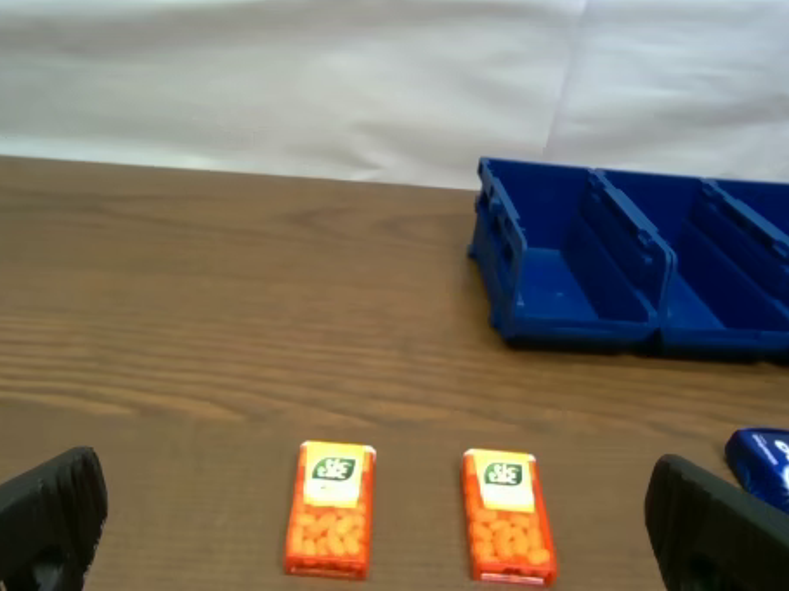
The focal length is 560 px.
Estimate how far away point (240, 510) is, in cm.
26.9
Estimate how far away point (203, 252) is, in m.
0.466
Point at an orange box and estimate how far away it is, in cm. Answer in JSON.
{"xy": [332, 501], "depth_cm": 26.3}
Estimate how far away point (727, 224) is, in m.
0.440
